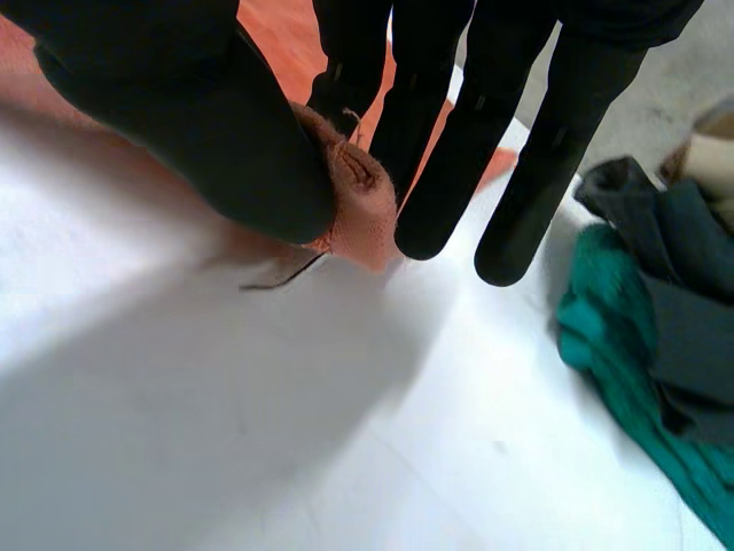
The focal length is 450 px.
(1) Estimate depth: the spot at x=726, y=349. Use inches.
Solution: 7.5
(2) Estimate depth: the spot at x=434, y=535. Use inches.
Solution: 5.7
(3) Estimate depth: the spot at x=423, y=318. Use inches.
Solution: 8.3
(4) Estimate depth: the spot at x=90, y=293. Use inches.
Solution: 5.2
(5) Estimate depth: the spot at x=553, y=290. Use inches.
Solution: 11.9
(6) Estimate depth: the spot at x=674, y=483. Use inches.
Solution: 9.2
